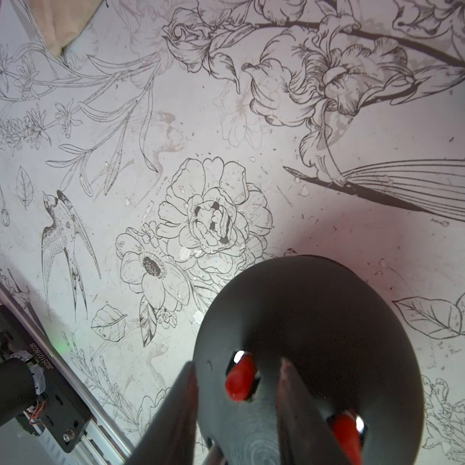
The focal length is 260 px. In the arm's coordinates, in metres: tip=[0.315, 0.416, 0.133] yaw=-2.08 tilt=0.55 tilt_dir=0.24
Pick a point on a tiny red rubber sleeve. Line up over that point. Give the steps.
Tiny red rubber sleeve: at (240, 380)
Going straight down, the gripper lands at: (237, 377)
Gap right in the picture ≈ 0.003 m
Gap up in the picture ≈ 0.001 m
Picture right, in the arm's axes = (cos(yaw), sin(yaw)) = (cos(-2.08), sin(-2.08)) = (-0.487, -0.873)
Picture up, in the arm's axes = (-sin(yaw), cos(yaw)) = (0.873, -0.487)
Move = gap right × picture right + gap up × picture up = 0.003 × (-0.487, -0.873) + 0.001 × (0.873, -0.487) = (-0.001, -0.003) m
Target = tip + move = (0.315, 0.416) + (-0.001, -0.003) = (0.314, 0.413) m
Distance to move = √((-0.001)² + (-0.003)²) = 0.003 m
Lined up already (within 0.02 m)? 0.003 < 0.02, so yes
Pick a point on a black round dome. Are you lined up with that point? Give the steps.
Black round dome: at (333, 314)
Going straight down, the gripper lands at: (237, 377)
Gap right in the picture ≈ 0.031 m
Gap up in the picture ≈ 0.016 m
Picture right, in the arm's axes = (cos(yaw), sin(yaw)) = (cos(-2.08), sin(-2.08)) = (-0.487, -0.873)
Picture up, in the arm's axes = (-sin(yaw), cos(yaw)) = (0.873, -0.487)
Move = gap right × picture right + gap up × picture up = 0.031 × (-0.487, -0.873) + 0.016 × (0.873, -0.487) = (-0.001, -0.035) m
Target = tip + move = (0.315, 0.416) + (-0.001, -0.035) = (0.314, 0.381) m
Distance to move = √((-0.001)² + (-0.035)²) = 0.035 m
Lined up (within 0.02 m)? 0.035 ≥ 0.02, so no
